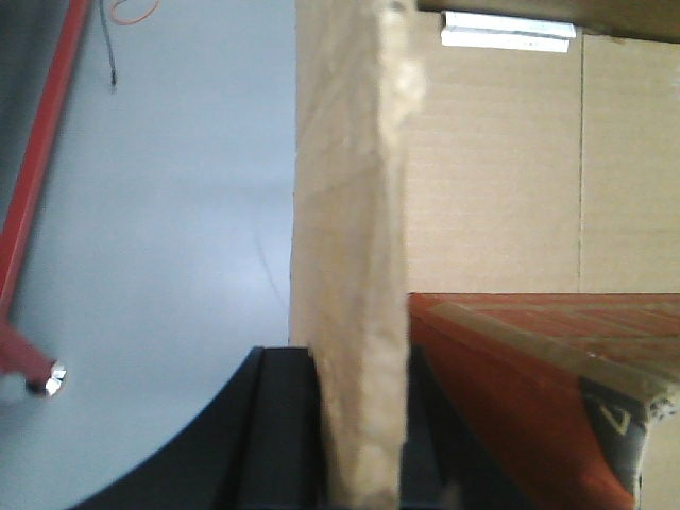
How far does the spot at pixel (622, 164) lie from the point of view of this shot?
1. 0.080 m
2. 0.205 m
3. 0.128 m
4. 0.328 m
4. 0.328 m
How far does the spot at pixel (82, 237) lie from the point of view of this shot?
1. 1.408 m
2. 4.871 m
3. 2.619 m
1. 1.408 m
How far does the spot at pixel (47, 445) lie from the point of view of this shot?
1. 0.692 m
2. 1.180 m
2. 1.180 m
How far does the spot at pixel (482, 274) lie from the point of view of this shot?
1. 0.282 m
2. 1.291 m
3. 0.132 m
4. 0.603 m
1. 0.282 m
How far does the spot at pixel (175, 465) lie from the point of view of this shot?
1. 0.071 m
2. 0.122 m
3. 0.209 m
1. 0.071 m
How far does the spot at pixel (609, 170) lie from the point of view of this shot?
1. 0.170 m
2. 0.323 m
2. 0.323 m
